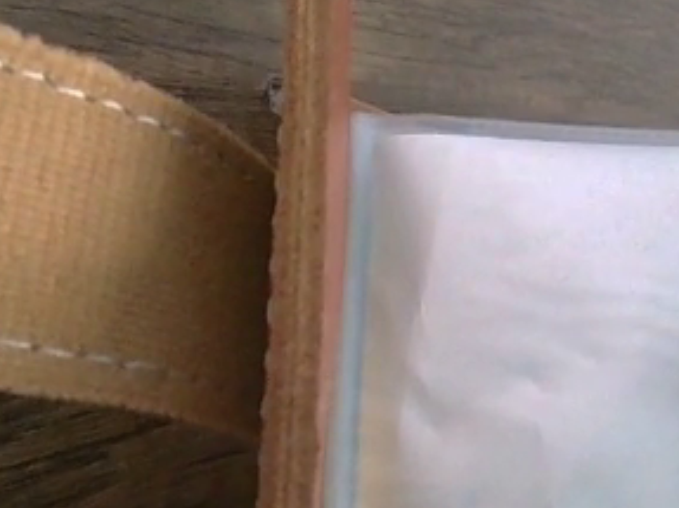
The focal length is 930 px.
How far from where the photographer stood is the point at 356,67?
149mm

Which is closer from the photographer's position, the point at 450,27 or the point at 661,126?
the point at 450,27

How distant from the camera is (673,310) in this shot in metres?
0.126

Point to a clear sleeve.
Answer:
(576, 495)

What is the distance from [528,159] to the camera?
0.136 meters

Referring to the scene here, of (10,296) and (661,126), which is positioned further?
(661,126)

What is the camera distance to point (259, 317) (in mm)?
102

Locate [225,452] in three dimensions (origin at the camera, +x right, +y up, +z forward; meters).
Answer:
(-0.014, -0.025, 0.115)

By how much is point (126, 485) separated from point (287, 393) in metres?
0.032

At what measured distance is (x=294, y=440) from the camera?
8.2 centimetres

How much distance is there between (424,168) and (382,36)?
0.030m

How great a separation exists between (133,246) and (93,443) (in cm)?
2.5

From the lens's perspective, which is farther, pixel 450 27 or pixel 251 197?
pixel 450 27

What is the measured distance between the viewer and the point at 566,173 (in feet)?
0.441

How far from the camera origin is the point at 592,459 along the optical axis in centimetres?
11.9

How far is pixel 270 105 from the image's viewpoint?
5.25 inches

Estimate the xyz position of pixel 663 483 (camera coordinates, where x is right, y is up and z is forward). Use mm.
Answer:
(41, -29, 118)
